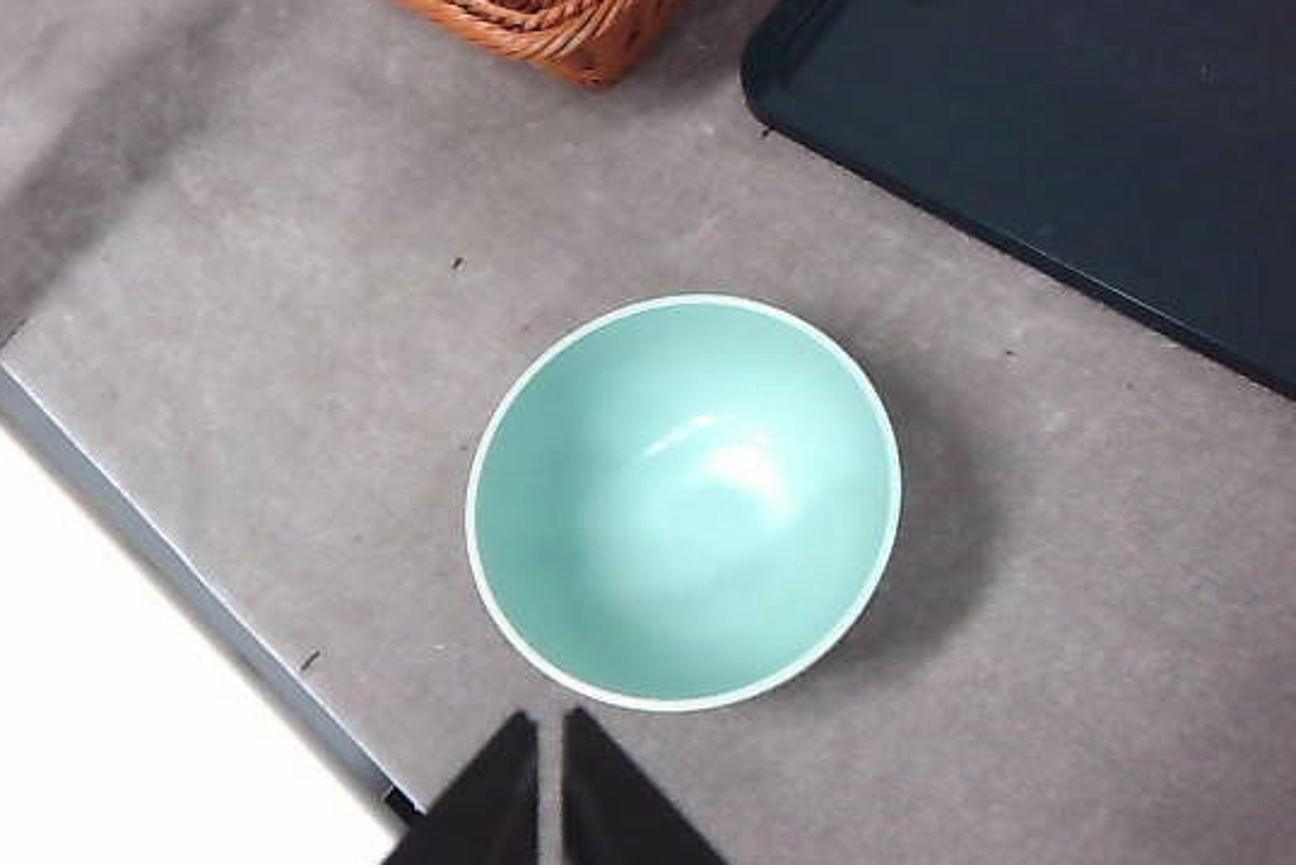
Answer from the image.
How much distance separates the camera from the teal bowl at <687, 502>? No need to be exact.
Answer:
Estimated at 14 in.
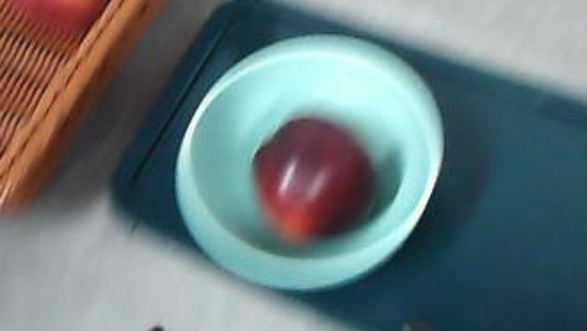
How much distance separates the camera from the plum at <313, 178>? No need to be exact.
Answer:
Estimated at 14 in.
